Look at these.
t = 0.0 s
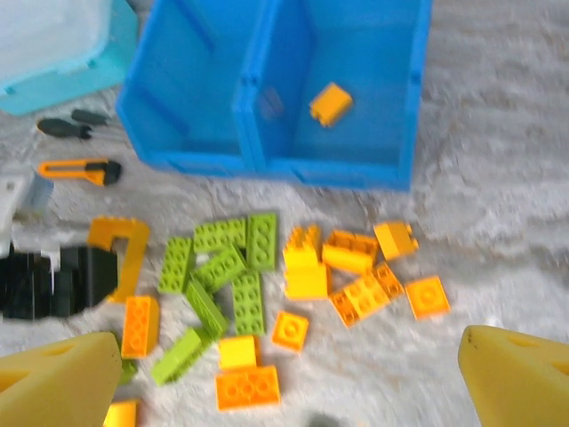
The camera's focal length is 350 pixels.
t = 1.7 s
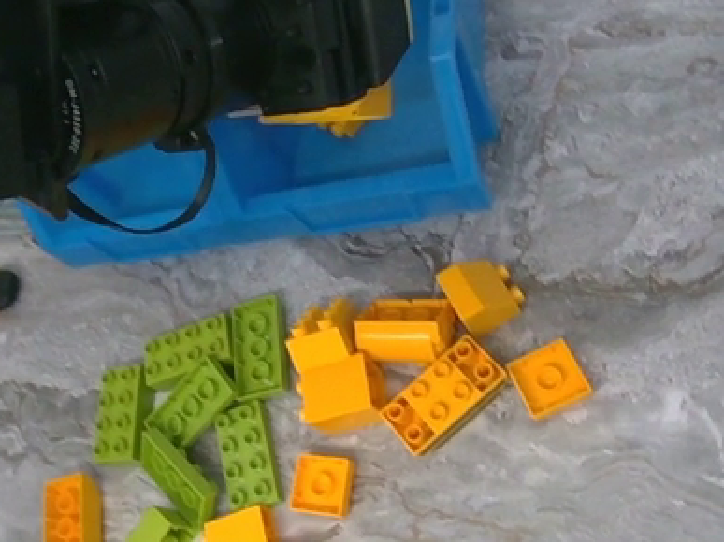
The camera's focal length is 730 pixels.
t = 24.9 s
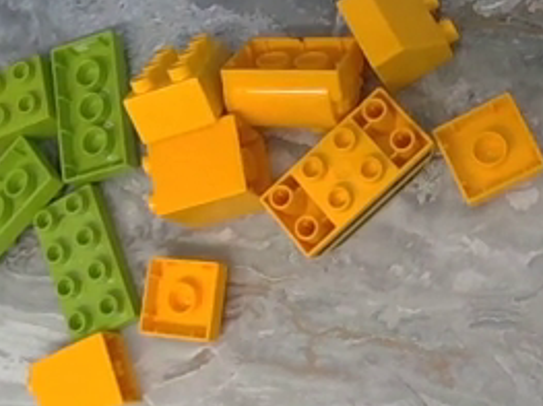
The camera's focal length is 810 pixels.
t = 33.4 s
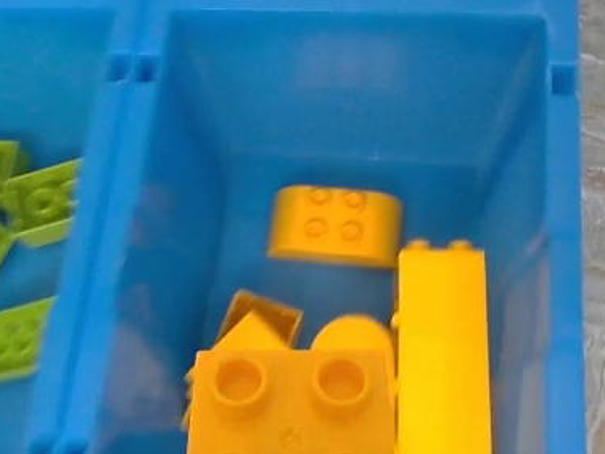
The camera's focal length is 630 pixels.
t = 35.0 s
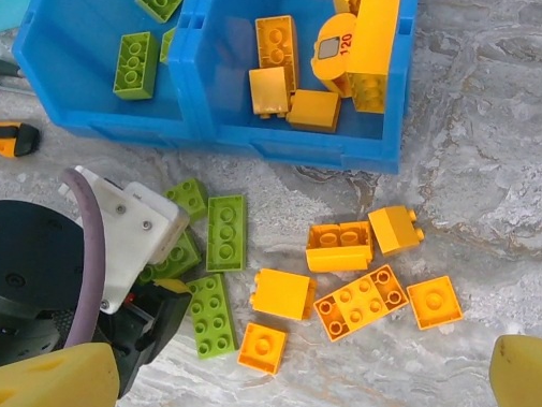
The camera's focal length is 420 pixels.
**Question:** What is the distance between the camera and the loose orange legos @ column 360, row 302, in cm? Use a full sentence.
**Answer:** Seen from the camera, the loose orange legos @ column 360, row 302 lies at a depth of 30.4 centimetres.

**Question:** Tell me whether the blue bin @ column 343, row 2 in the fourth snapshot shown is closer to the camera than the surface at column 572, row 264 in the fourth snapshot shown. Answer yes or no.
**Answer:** no

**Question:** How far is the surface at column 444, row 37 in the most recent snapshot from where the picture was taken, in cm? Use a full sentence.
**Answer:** The camera is separated from the surface at column 444, row 37 in the most recent snapshot by 35.8 centimetres.

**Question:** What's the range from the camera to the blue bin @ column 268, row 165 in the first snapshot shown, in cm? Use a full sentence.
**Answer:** The picture puts the blue bin @ column 268, row 165 in the first snapshot shown at a depth of 35.4 centimetres.

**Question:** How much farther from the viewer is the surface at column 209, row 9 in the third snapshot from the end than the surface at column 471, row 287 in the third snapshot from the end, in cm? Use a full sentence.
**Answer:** The range offset of the surface at column 209, row 9 in the third snapshot from the end beyond the surface at column 471, row 287 in the third snapshot from the end is 6.6 centimetres.

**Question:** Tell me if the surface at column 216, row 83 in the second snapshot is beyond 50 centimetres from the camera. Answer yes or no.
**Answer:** no

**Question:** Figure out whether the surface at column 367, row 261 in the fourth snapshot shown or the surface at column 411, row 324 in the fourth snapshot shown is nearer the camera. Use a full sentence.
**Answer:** The surface at column 411, row 324 in the fourth snapshot shown and the surface at column 367, row 261 in the fourth snapshot shown differ in depth, and the closer of them is the surface at column 411, row 324 in the fourth snapshot shown.

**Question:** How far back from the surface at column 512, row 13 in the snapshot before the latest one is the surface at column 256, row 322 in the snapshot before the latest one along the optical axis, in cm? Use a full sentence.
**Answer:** Relative to the camera, the surface at column 256, row 322 in the snapshot before the latest one is deeper than the surface at column 512, row 13 in the snapshot before the latest one by 4.5 centimetres.

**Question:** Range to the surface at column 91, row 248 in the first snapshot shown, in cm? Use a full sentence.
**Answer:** From where the picture was taken, the surface at column 91, row 248 in the first snapshot shown is about 31.3 centimetres away.

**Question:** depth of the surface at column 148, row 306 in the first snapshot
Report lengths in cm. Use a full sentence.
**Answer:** The depth at the surface at column 148, row 306 in the first snapshot is 39.3 centimetres.

